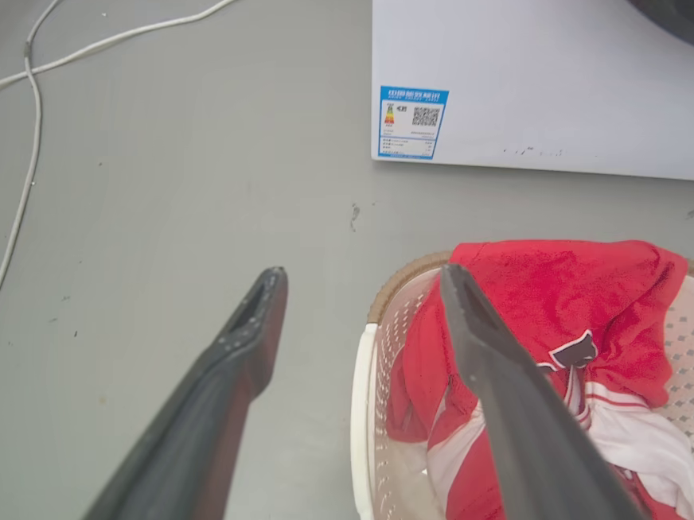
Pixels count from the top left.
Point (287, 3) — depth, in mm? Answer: It's about 728 millimetres away.
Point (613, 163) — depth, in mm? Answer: It's about 452 millimetres away.
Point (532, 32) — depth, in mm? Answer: It's about 316 millimetres away.
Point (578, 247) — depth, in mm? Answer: It's about 281 millimetres away.
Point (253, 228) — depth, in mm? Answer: It's about 517 millimetres away.
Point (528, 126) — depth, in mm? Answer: It's about 416 millimetres away.
